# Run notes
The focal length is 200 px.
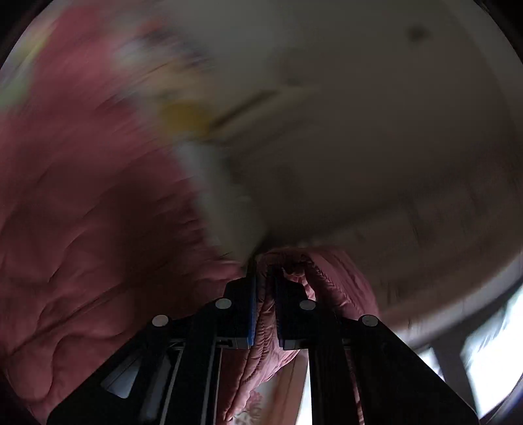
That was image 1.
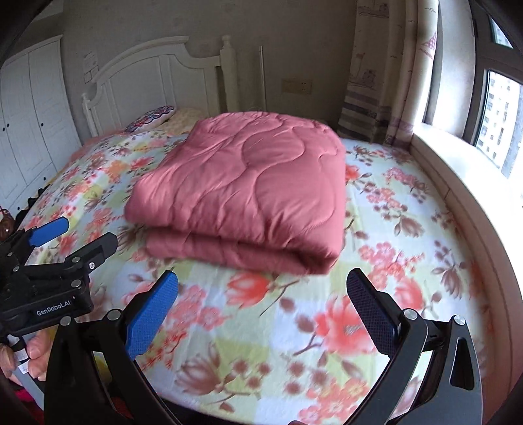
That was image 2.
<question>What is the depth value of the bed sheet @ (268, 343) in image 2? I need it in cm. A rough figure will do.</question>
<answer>17 centimetres</answer>
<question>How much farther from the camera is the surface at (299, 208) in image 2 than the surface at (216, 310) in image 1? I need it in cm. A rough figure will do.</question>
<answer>10 centimetres</answer>
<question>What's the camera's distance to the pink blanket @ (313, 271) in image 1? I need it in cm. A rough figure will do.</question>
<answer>11 centimetres</answer>
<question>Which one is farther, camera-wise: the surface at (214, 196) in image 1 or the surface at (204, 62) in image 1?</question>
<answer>The surface at (204, 62) in image 1</answer>
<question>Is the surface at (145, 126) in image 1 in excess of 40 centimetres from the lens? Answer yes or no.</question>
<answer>No</answer>
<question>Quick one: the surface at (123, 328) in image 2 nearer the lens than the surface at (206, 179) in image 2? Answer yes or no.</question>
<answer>Yes</answer>
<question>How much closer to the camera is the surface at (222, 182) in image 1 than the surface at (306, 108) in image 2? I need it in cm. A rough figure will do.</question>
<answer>25 centimetres</answer>
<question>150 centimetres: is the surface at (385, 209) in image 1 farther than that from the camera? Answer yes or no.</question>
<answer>No</answer>
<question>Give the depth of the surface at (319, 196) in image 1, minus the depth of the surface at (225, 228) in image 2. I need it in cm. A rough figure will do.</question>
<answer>80 centimetres</answer>
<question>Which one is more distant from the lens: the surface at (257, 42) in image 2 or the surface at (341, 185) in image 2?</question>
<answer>The surface at (257, 42) in image 2</answer>
